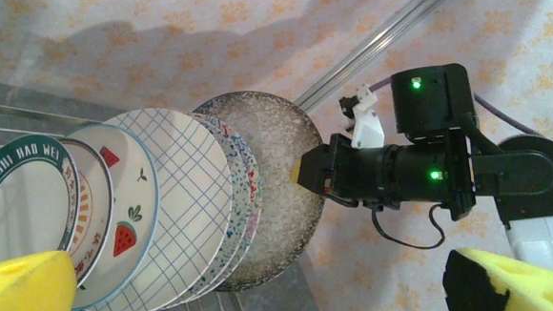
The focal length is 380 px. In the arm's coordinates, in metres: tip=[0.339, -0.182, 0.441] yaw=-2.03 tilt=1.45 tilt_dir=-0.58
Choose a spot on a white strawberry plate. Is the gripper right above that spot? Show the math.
White strawberry plate: pixel (118, 224)
Going straight down, the gripper lands: below the image
Error right in the image ≈ 0.053 m
Error up in the image ≈ 0.213 m
Image right, in the arm's axes = (cos(yaw), sin(yaw)) = (cos(-2.03), sin(-2.03)) = (-0.443, -0.896)
Image up, in the arm's axes = (-sin(yaw), cos(yaw)) = (0.896, -0.443)
Move = error right * image right + error up * image up = 0.053 * (-0.443, -0.896) + 0.213 * (0.896, -0.443) = (0.167, -0.142) m
New position = tip + move = (0.339, -0.182) + (0.167, -0.142) = (0.506, -0.324) m
Distance to move = sqrt(0.167^2 + (-0.142)^2) = 0.219 m
Lined up (within 0.02 m)? 0.219 >= 0.02, so no
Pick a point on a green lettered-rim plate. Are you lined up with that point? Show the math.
Green lettered-rim plate: pixel (10, 214)
Going straight down, the gripper lands: below the image
Error right in the image ≈ -0.042 m
Error up in the image ≈ 0.208 m
Image right, in the arm's axes = (cos(yaw), sin(yaw)) = (cos(-2.03), sin(-2.03)) = (-0.443, -0.896)
Image up, in the arm's axes = (-sin(yaw), cos(yaw)) = (0.896, -0.443)
Move = error right * image right + error up * image up = -0.042 * (-0.443, -0.896) + 0.208 * (0.896, -0.443) = (0.205, -0.055) m
New position = tip + move = (0.339, -0.182) + (0.205, -0.055) = (0.544, -0.237) m
Distance to move = sqrt(0.205^2 + (-0.055)^2) = 0.212 m
Lined up (within 0.02 m)? 0.212 >= 0.02, so no
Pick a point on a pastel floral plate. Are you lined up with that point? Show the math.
Pastel floral plate: pixel (251, 186)
Going straight down, the gripper lands: below the image
Error right in the image ≈ 0.163 m
Error up in the image ≈ 0.280 m
Image right, in the arm's axes = (cos(yaw), sin(yaw)) = (cos(-2.03), sin(-2.03)) = (-0.443, -0.896)
Image up, in the arm's axes = (-sin(yaw), cos(yaw)) = (0.896, -0.443)
Move = error right * image right + error up * image up = 0.163 * (-0.443, -0.896) + 0.280 * (0.896, -0.443) = (0.179, -0.270) m
New position = tip + move = (0.339, -0.182) + (0.179, -0.270) = (0.518, -0.452) m
Distance to move = sqrt(0.179^2 + (-0.270)^2) = 0.324 m
Lined up (within 0.02 m)? 0.324 >= 0.02, so no
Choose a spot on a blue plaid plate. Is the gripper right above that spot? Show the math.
Blue plaid plate: pixel (186, 205)
Going straight down, the gripper lands: below the image
Error right in the image ≈ 0.109 m
Error up in the image ≈ 0.250 m
Image right, in the arm's axes = (cos(yaw), sin(yaw)) = (cos(-2.03), sin(-2.03)) = (-0.443, -0.896)
Image up, in the arm's axes = (-sin(yaw), cos(yaw)) = (0.896, -0.443)
Move = error right * image right + error up * image up = 0.109 * (-0.443, -0.896) + 0.250 * (0.896, -0.443) = (0.176, -0.208) m
New position = tip + move = (0.339, -0.182) + (0.176, -0.208) = (0.515, -0.390) m
Distance to move = sqrt(0.176^2 + (-0.208)^2) = 0.272 m
Lined up (within 0.02 m)? 0.272 >= 0.02, so no
